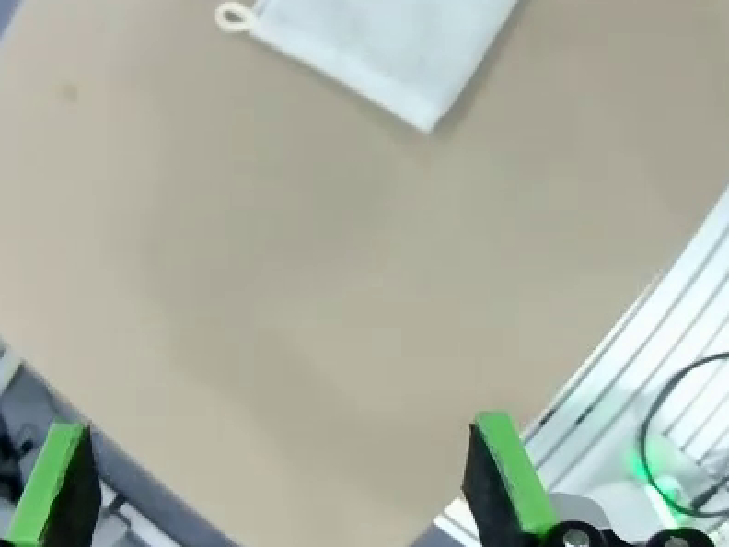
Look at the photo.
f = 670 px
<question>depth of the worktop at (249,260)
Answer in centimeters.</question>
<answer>55.5 centimeters</answer>
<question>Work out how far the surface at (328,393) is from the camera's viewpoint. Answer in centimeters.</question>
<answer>56.6 centimeters</answer>
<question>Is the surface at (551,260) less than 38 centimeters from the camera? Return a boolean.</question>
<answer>False</answer>
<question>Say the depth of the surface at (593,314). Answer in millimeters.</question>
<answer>519 millimeters</answer>
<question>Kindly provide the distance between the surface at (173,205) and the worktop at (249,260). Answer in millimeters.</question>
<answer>82 millimeters</answer>
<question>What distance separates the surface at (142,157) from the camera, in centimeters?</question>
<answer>55.3 centimeters</answer>
